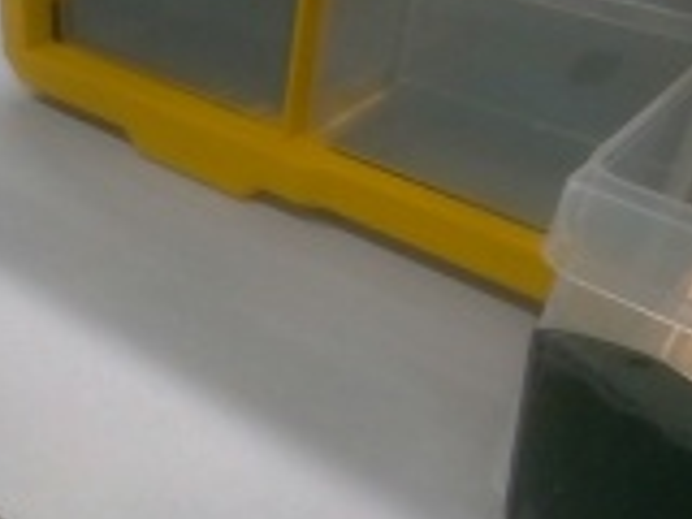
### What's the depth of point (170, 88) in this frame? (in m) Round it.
The camera is 0.35m from point (170, 88).

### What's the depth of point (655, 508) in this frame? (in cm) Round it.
8cm or so.

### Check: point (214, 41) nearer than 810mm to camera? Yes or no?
Yes

